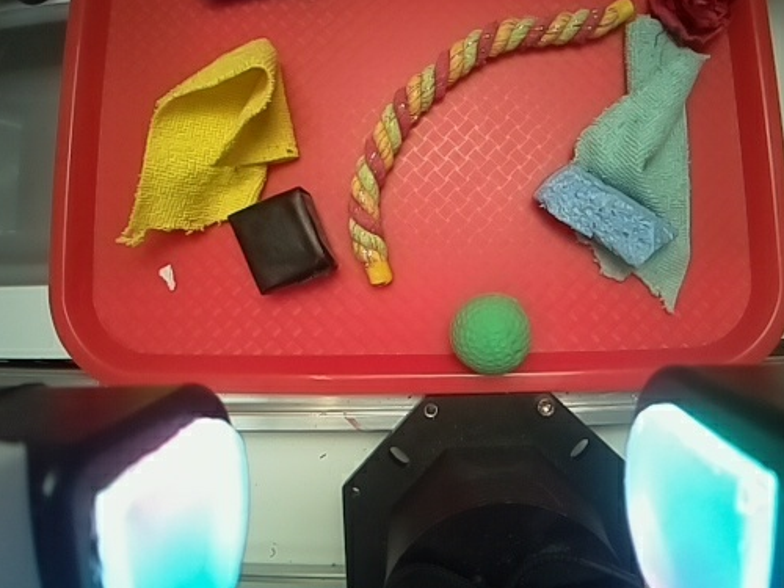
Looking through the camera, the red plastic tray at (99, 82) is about 0.30 m away.
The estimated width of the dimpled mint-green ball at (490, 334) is 0.04 m.
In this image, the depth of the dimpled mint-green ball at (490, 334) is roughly 0.25 m.
